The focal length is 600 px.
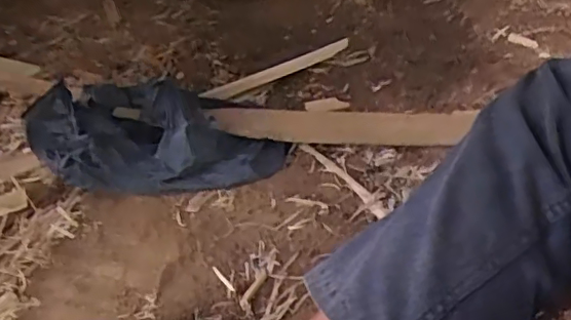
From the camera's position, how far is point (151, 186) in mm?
752

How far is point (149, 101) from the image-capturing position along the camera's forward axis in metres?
0.820

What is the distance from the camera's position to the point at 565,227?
1.401 ft

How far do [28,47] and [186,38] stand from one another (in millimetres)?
326

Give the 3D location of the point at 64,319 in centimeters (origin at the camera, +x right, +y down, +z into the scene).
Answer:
(-23.2, 16.7, 62.9)

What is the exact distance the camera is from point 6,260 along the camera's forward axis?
2.277ft

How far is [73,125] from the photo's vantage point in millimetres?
775

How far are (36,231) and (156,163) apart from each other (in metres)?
0.166

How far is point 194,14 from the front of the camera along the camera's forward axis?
46.23 inches

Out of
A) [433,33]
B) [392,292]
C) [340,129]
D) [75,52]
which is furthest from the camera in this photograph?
[75,52]

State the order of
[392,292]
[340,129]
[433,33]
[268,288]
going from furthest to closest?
1. [433,33]
2. [340,129]
3. [268,288]
4. [392,292]

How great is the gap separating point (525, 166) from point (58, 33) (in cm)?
101.2

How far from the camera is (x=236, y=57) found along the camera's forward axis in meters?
1.026

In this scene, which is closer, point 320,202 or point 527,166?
point 527,166

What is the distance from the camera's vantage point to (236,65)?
1026 millimetres

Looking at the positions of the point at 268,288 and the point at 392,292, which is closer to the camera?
the point at 392,292

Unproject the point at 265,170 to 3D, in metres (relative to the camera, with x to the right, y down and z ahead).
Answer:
(-0.026, 0.014, 0.783)

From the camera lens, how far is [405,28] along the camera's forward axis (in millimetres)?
1083

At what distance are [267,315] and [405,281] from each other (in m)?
0.230

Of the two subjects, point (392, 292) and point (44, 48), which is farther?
point (44, 48)

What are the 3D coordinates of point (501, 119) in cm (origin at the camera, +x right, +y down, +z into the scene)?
(17.4, -3.3, 48.4)

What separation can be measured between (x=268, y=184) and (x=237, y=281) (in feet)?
0.552

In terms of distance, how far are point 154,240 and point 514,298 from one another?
0.423 metres
